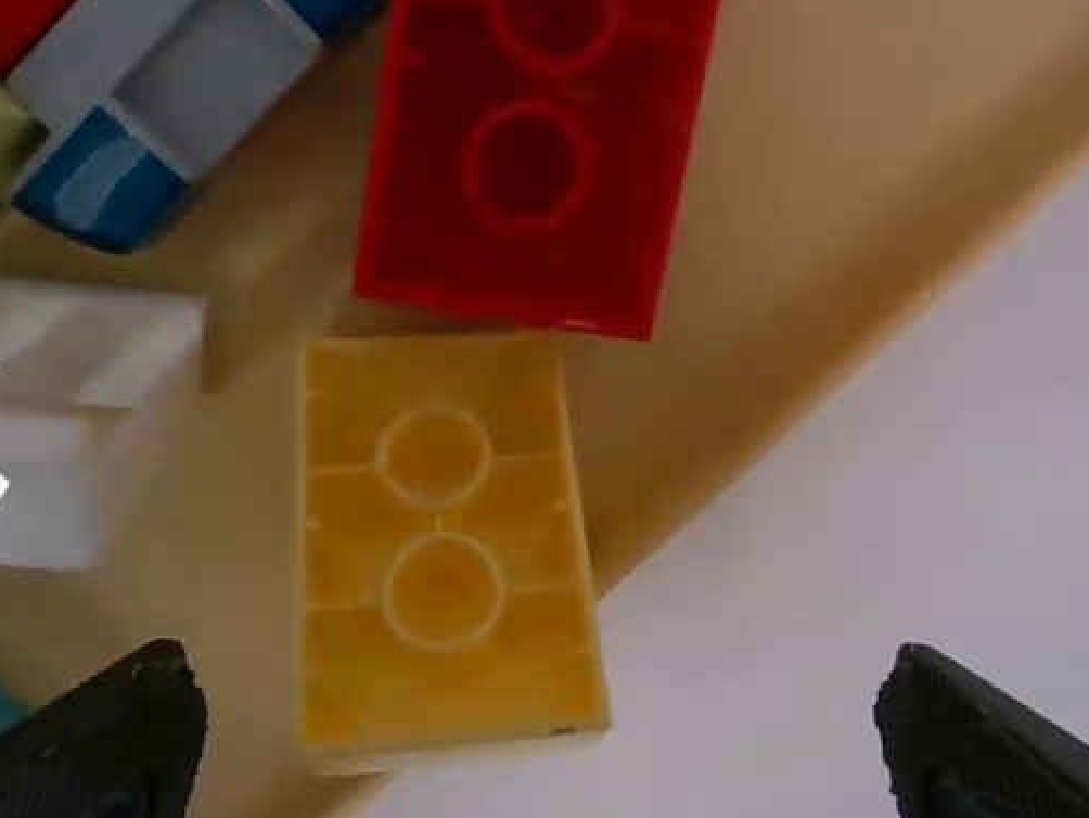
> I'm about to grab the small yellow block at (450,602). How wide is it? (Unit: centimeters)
3.1 cm
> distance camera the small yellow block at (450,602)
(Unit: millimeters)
90 mm
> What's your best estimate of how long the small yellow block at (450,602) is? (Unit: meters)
0.047 m
